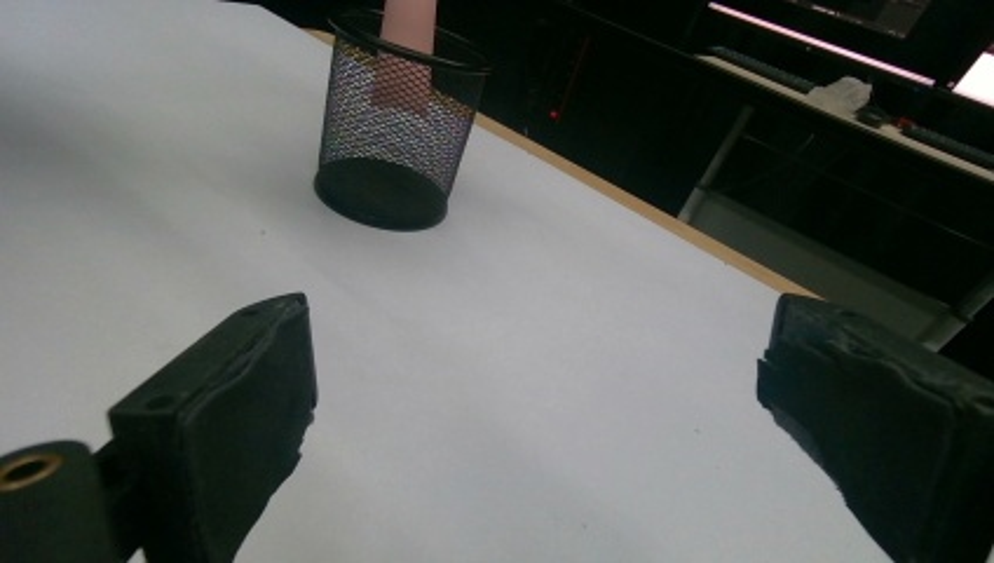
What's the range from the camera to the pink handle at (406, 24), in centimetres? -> It's 28.5 centimetres away.
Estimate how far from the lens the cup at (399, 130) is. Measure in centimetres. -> Roughly 26.2 centimetres from the viewpoint.
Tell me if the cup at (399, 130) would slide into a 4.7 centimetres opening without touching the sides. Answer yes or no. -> no
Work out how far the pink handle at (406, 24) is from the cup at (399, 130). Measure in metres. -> Best guess: 0.071 metres.
